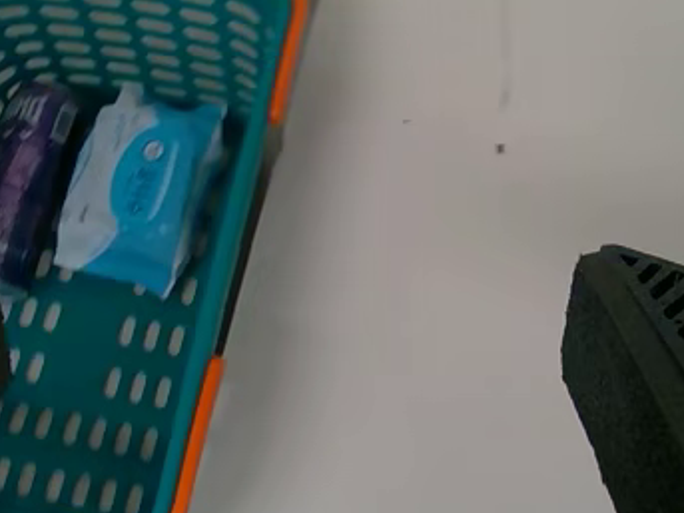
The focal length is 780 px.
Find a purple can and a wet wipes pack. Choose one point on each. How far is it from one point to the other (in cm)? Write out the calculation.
Purple can: at (8, 216), depth ≈ 53.7 cm
Wet wipes pack: at (150, 154), depth ≈ 56.4 cm
Gap across the image ≈ 10.2 cm
Depth gap = 56.4 - 53.7 = 2.7 cm
Distance = √(gap across the image² + depth gap²) = √(10.2² + 2.7²) = 10.6 cm
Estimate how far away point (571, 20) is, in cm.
50.0
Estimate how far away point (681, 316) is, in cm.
9.8
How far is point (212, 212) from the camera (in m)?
0.583
